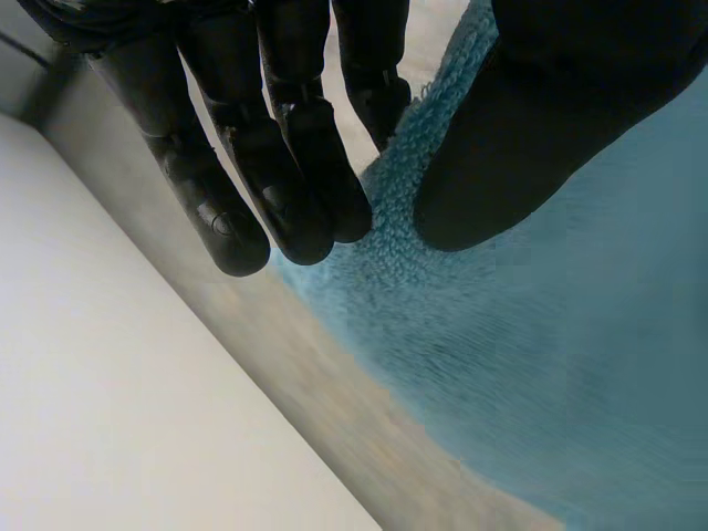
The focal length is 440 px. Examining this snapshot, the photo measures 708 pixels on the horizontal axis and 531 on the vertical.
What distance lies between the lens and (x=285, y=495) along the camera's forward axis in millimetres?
504

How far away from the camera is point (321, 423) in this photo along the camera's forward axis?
612 millimetres

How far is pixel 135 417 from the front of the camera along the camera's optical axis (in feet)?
1.494

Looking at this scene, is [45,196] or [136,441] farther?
[45,196]

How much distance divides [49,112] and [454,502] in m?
0.977

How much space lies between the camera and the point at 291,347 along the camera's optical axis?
64.2 cm

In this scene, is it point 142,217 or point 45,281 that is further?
point 142,217

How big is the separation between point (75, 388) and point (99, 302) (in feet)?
0.506

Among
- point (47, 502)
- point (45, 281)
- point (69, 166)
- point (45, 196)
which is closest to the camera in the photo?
point (47, 502)

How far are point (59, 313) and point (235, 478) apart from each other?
0.275m

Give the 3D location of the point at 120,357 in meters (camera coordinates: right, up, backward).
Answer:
(-0.276, -0.104, -0.507)

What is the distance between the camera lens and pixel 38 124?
0.838 m

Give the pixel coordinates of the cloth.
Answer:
(552, 364)

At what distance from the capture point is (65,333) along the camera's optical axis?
1.567 ft

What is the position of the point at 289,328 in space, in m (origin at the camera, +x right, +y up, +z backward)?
(-0.098, -0.087, -0.646)

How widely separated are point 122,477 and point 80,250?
357mm

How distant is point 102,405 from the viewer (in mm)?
437

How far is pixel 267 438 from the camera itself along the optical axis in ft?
1.821
